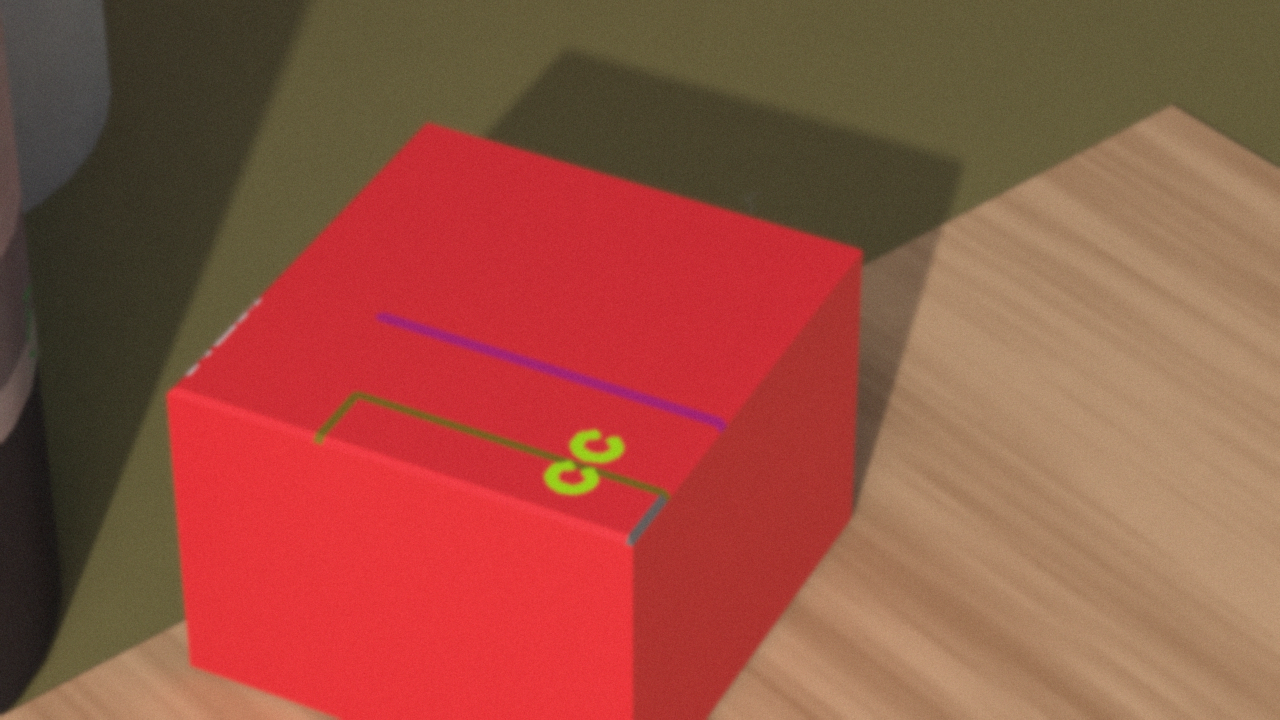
What distance is the box near (516,447) from the camera at?
Answer: 51.5cm
Tell me whether the spot at pixel (856,243) is closer to the camera than the spot at pixel (191,531). True or false?
Answer: false
How far is the spot at pixel (564,250) from where the picture was taken?
Answer: 54.7cm
For my depth test, please say which of the spot at pixel (679,660) and the spot at pixel (79,347) is the farther object.
Answer: the spot at pixel (79,347)
I want to know how far the spot at pixel (967,647) is from the box near (516,447).
Answer: 7.6cm
